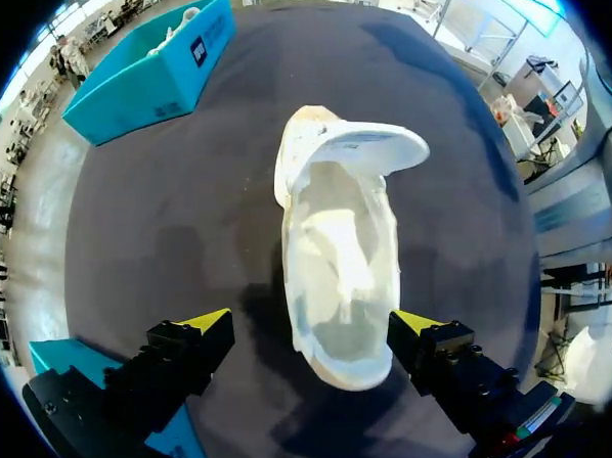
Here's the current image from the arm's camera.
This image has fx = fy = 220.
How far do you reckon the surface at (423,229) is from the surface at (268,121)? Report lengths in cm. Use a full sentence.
Going straight from the surface at (423,229) to the surface at (268,121) covers 25.9 centimeters.

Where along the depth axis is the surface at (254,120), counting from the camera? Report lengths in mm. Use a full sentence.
The distance from the camera to the surface at (254,120) is 285 millimeters.

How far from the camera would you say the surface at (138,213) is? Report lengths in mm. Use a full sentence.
The distance from the camera to the surface at (138,213) is 250 millimeters.

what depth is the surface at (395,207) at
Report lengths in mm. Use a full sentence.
The distance between the lens and the surface at (395,207) is 253 millimeters.

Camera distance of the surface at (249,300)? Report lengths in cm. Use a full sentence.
The surface at (249,300) has a depth from the camera of 22.5 centimeters.

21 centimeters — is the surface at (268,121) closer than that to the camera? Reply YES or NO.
NO

